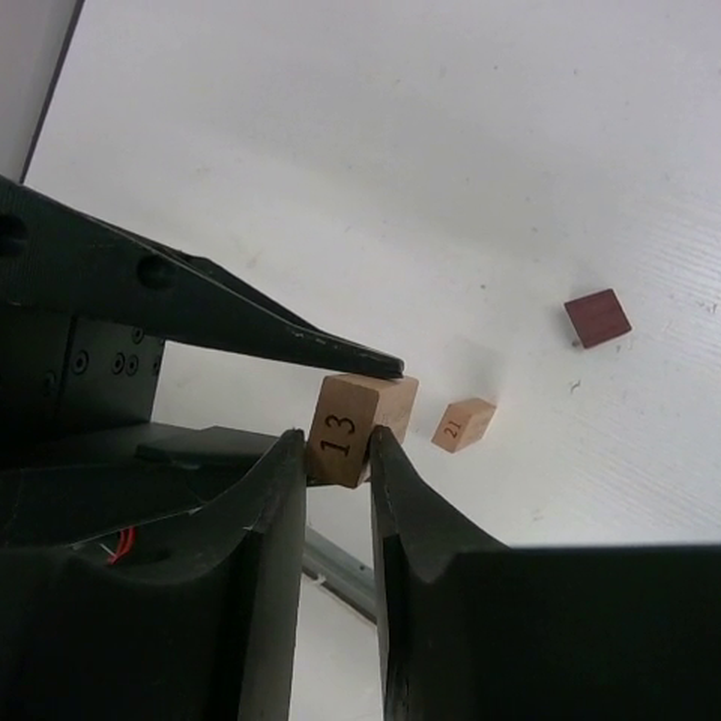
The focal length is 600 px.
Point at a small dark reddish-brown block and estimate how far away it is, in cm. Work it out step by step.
Pixel: (600, 319)
Endpoints: (588, 296), (608, 340)
Size in the image = sqrt((608 - 588)**2 + (340 - 296)**2) = 48 px
True size ~ 2.9 cm
Distance from the camera = focal length * true size / size in the image = 600 * 2.9 / 48 = 36.2 cm
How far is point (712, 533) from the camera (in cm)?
34.3
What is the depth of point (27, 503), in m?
0.12
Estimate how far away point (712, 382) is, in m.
0.34
